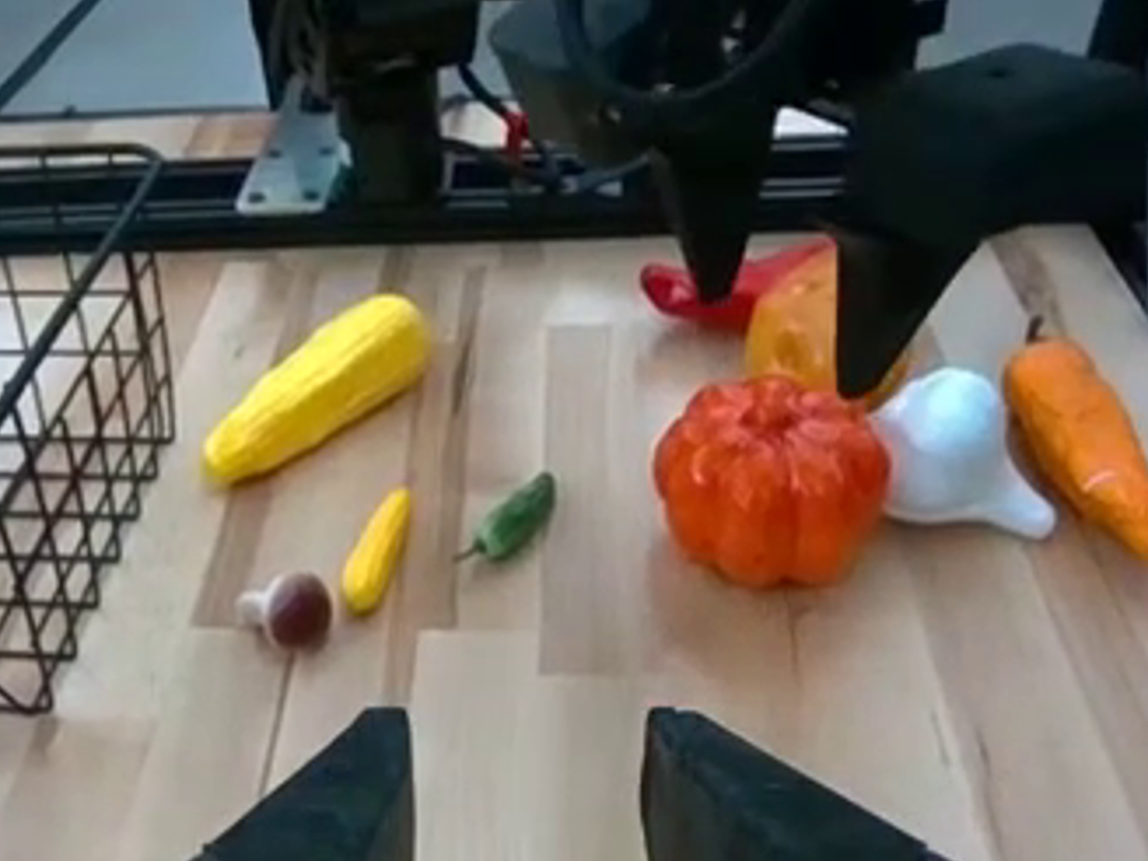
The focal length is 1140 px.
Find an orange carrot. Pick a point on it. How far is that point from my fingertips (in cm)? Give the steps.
Where the fingertips would meet: pixel (531, 754), depth ≈ 11.0 cm
Orange carrot: pixel (1114, 456), depth ≈ 40.5 cm
Forward = object depth − fingertip depth = 40.5 − 11.0 = 29.5 cm
Right of the fingertips ≈ 23.7 cm
Down from the fingertips ≈ -5.5 cm
Total distance = √(forward² + right² + down²) = √(29.5² + 23.7² + (-5.5)²) = 38.2 cm
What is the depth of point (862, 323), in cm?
31.5
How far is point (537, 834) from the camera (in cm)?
34.9
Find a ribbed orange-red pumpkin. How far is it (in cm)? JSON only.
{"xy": [775, 481], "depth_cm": 38.1}
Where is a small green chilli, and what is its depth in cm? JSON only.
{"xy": [512, 523], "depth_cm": 43.4}
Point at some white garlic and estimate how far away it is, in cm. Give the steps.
Location: (960, 456)
Edge pixels: (950, 370), (972, 523)
Size in pixels = √((972 − 950)² + (523 − 370)²) = 155 px
True size ≈ 5.7 cm
Distance from the camera = focal length × true size ÷ size in pixels = 1140 × 5.7 ÷ 155 = 41.9 cm
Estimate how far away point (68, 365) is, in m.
0.551
